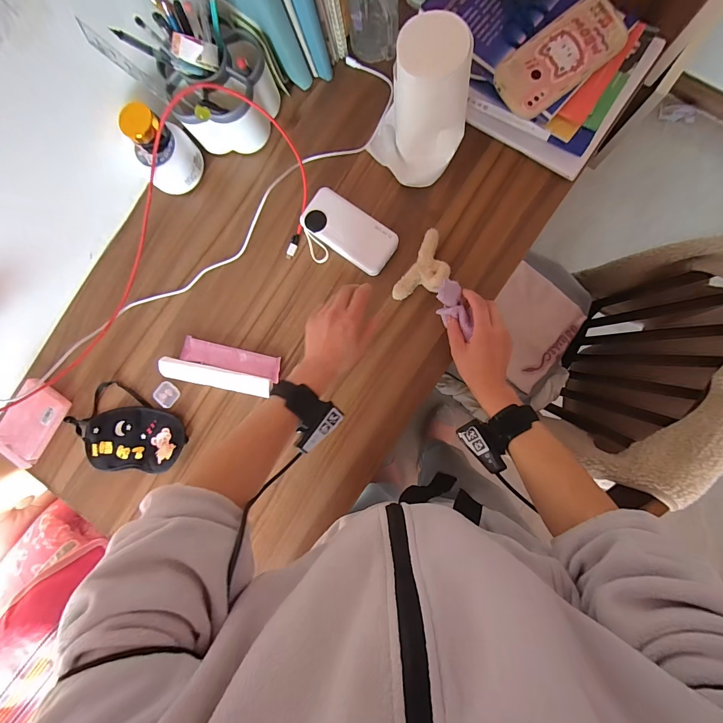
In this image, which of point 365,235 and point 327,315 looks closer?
point 327,315

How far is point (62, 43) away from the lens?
16.15 inches

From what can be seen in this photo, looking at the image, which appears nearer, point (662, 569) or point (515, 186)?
point (662, 569)

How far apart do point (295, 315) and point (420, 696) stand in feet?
1.548

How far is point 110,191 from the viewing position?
56.4 centimetres

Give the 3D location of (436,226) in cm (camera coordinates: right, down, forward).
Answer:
(11.4, -20.7, 54.0)

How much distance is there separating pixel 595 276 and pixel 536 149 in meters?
0.395

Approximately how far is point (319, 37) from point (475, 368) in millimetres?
517

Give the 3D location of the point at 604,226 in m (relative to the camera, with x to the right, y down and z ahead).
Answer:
(0.855, -0.477, 1.245)

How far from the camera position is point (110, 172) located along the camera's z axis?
1.795 ft

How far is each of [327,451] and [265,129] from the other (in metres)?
0.514

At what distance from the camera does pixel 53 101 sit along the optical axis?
442mm

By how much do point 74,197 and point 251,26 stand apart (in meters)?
0.353

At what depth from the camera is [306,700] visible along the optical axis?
18.8 centimetres

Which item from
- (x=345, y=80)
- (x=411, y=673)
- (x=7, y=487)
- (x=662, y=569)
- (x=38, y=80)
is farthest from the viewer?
(x=7, y=487)

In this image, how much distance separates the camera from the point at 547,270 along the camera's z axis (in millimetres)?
763

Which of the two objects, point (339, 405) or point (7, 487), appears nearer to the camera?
point (339, 405)

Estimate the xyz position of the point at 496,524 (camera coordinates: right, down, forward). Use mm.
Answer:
(179, 215, 467)

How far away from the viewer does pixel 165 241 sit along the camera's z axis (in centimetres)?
59.0

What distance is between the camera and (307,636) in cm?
21.7

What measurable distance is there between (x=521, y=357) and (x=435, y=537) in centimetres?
57.3

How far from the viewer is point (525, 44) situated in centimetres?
46.5

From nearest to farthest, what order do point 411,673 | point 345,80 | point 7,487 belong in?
point 411,673 → point 345,80 → point 7,487
